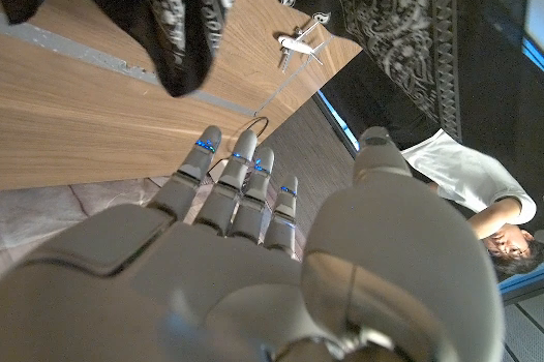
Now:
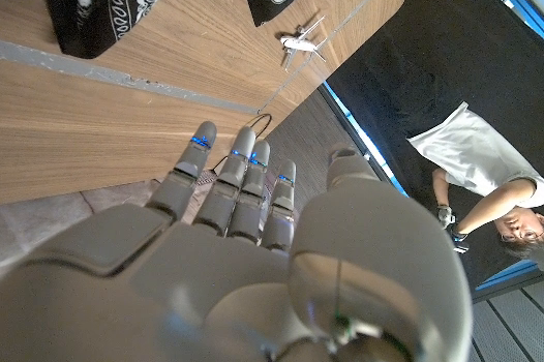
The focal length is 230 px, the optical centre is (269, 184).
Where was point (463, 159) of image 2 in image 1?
[452, 174]
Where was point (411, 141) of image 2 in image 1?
[404, 152]
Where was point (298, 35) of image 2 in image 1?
[295, 36]
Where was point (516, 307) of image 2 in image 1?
[513, 324]
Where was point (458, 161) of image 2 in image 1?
[448, 175]
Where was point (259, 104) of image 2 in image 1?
[255, 106]
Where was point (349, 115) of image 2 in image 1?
[344, 127]
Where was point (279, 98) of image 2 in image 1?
[276, 102]
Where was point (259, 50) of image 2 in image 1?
[257, 48]
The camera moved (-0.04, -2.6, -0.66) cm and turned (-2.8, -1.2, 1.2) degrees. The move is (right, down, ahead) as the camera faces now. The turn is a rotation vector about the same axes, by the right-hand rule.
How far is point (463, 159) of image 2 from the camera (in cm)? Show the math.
Match in image 1: (452, 174)
Lens distortion: small
With the camera's turn undone = (452, 174) rotated by (2.8, 1.2, -1.2) degrees = (460, 158)
Parallax in x = 460 - 463 = -3 px, too small to triangulate
Depth by eye ≈ 116.8 cm
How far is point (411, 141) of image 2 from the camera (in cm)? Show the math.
Match in image 1: (404, 152)
Lens distortion: small
With the camera's turn undone = (404, 152) rotated by (2.8, 1.2, -1.2) degrees = (411, 137)
Parallax in y = 137 - 141 = -4 px, too small to triangulate
Depth by eye ≈ 126.0 cm
